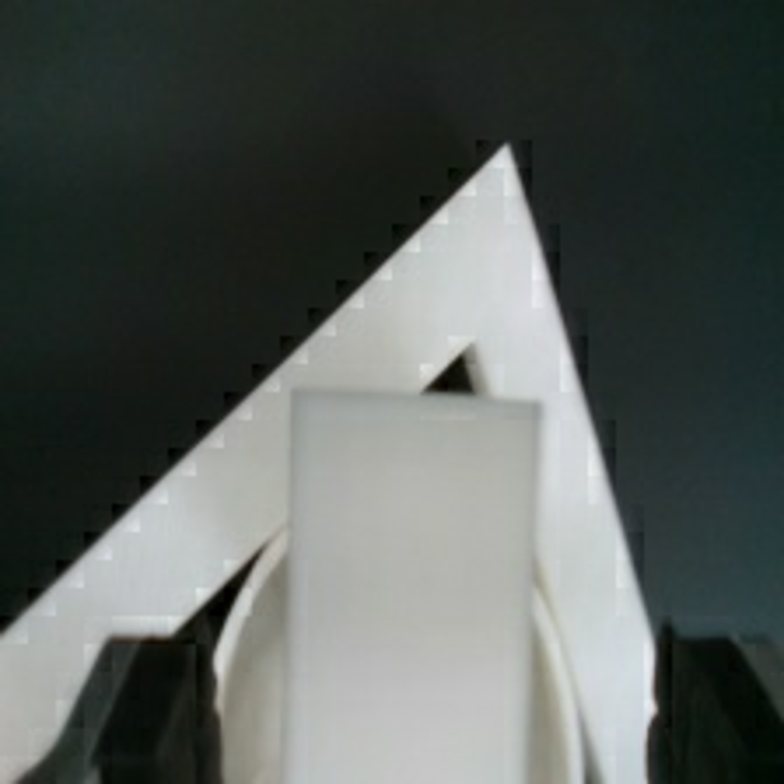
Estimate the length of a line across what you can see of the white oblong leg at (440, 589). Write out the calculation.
Real span ≈ 4.5 cm
Endpoints: (287, 587), (532, 591)
Span in pixels = √((532 − 287)² + (591 − 587)²) = 245 px
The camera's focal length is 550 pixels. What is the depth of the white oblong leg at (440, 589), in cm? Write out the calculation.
Depth = focal length × real span ÷ span in pixels = 550 × 4.5 ÷ 245 = 10.1 cm
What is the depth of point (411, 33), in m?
0.164
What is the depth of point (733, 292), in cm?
17.2
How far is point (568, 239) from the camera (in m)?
0.169
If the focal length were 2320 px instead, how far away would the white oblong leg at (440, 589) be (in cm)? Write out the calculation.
Depth = focal length × real span ÷ span in pixels = 2320 × 4.5 ÷ 245 = 42.6 cm
